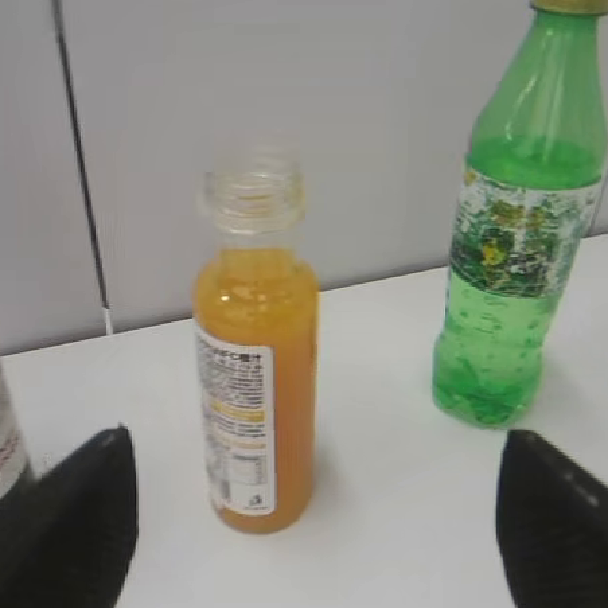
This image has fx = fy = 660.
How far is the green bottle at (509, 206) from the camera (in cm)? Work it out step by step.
Physical span: about 5.9 cm
Opposite edges: (460, 197), (590, 221)
Span in pixels = sqrt((590 - 460)^2 + (221 - 197)^2) = 132 px
Depth = focal length * physical span / span in pixels = 660 * 5.9 / 132 = 29.5 cm
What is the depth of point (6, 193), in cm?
38.1
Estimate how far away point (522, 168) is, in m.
0.29
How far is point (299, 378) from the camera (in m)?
0.27
